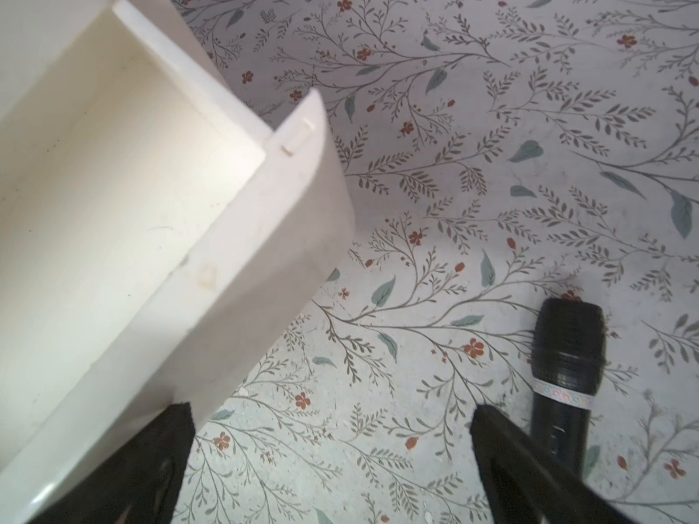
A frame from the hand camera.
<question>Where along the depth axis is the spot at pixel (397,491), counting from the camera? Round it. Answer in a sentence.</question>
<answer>From the lens, the spot at pixel (397,491) is about 26 centimeters away.</answer>
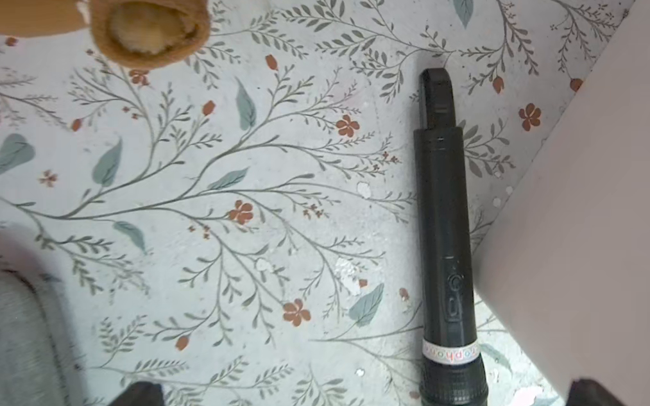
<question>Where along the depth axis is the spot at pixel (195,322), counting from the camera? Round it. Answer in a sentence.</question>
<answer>From the lens, the spot at pixel (195,322) is about 31 centimeters away.</answer>
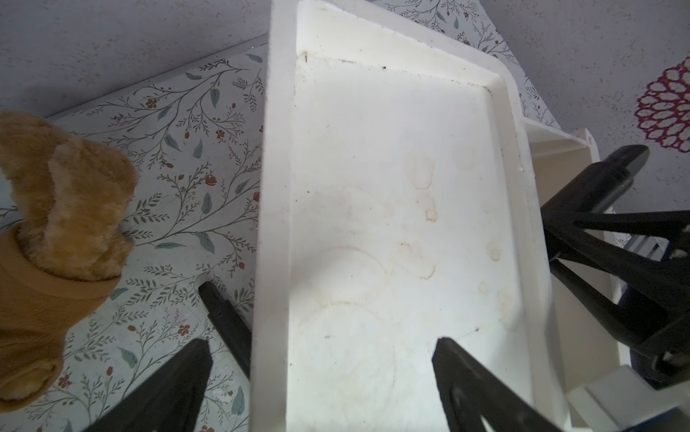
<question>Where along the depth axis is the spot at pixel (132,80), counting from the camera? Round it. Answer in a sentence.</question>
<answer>From the lens, the spot at pixel (132,80) is about 38 centimeters away.</answer>
